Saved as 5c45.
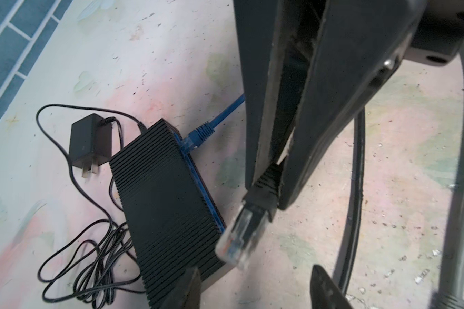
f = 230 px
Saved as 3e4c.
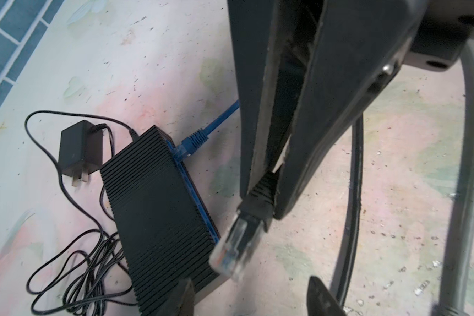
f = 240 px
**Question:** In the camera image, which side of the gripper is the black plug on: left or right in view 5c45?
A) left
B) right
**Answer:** A

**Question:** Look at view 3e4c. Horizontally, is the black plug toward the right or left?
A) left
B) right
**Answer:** A

